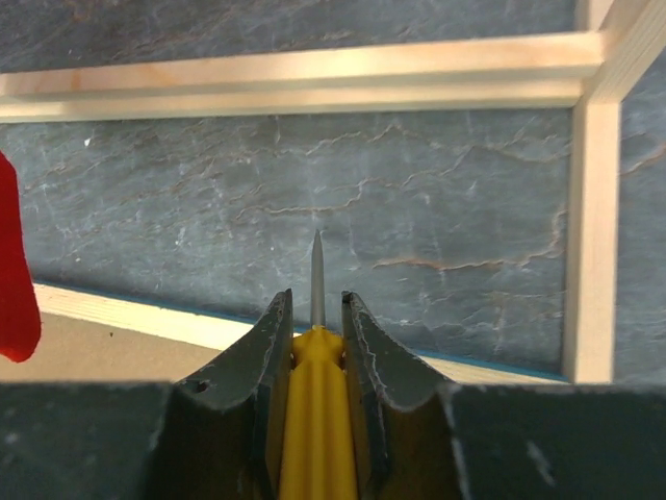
Q: distance camera point (x=604, y=306)
Tell me briefly.
A: About 172 millimetres.
Q: Estimate the real-world distance between point (x=94, y=294) and point (x=462, y=92). Tell me briefly.
A: roughly 213 millimetres
Q: From this vantage point, how far off is point (x=462, y=92)? Tell me briefly.
A: Around 199 millimetres.
Q: Which of these two is further from the camera: point (x=313, y=369), point (x=620, y=186)? Tell me briefly.
A: Point (x=620, y=186).
Q: Could you work out the distance between point (x=313, y=369) and point (x=620, y=186)? Answer in a sentence.
A: My estimate is 165 millimetres.
